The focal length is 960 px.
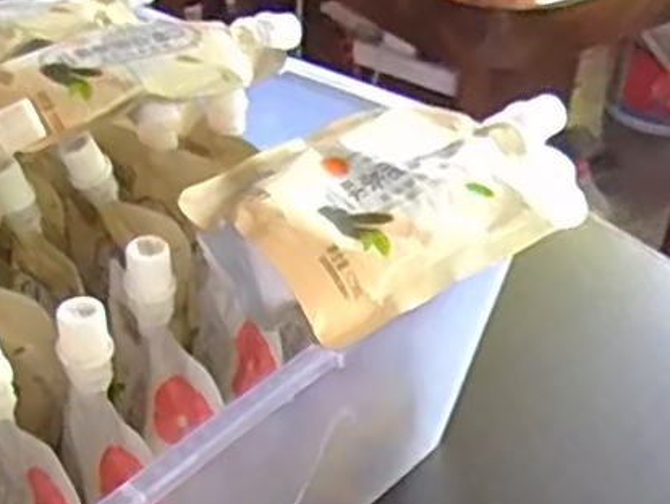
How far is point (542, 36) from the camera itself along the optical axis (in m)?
1.12

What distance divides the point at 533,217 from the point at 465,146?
1.69 inches

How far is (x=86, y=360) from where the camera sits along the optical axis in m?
0.30

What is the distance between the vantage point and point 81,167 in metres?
0.39

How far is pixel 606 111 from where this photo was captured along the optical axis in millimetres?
2422

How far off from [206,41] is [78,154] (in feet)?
0.25

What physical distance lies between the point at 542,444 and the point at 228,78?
0.21 metres

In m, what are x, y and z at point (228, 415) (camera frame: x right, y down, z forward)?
(-0.031, 0.047, 0.275)

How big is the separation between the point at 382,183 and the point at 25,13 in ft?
0.73

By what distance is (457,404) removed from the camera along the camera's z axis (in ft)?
1.46

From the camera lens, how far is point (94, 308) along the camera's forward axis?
0.981 feet

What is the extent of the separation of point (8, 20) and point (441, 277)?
25.2 centimetres

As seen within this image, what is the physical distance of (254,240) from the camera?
0.32 meters

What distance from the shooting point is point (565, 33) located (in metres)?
1.12

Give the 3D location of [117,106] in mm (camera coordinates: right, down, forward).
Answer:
(-88, -59, 388)

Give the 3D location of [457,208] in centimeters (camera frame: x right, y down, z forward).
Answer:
(4.0, -1.4, 34.3)

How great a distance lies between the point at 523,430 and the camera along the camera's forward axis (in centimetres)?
44.7
